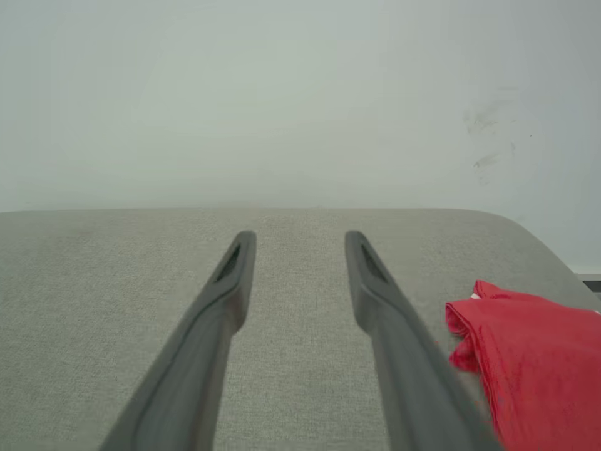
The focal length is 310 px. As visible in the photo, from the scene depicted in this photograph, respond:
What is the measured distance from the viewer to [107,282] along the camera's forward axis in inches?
14.47

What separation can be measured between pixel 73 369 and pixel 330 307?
0.815 feet

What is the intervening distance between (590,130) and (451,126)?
0.931ft

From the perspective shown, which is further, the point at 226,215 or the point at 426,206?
the point at 426,206

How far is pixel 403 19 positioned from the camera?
0.537 m

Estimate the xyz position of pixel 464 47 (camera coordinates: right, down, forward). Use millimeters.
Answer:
(301, -326, 553)

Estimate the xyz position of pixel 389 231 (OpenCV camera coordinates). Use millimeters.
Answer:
(134, 8, 463)

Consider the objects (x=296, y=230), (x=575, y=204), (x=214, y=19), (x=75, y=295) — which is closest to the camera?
(x=75, y=295)

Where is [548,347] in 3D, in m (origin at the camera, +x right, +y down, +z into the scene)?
(0.200, 0.099, 0.245)

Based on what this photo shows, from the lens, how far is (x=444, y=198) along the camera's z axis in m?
0.700

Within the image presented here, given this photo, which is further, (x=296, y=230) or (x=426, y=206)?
(x=426, y=206)

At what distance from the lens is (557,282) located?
36.7cm

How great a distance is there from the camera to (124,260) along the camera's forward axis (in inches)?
15.95

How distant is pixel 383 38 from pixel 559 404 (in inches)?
22.89

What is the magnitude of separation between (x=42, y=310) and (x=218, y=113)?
18.34 inches

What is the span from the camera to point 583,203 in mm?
682

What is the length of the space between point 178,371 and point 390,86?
25.21 inches

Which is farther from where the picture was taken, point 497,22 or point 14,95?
point 14,95

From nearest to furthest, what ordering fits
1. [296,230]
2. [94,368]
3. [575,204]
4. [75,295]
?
[94,368] → [75,295] → [296,230] → [575,204]

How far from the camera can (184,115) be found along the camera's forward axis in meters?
0.645

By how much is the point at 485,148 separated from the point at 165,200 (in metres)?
0.735

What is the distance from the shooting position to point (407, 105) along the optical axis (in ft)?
1.998

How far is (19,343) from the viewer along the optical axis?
29.6cm
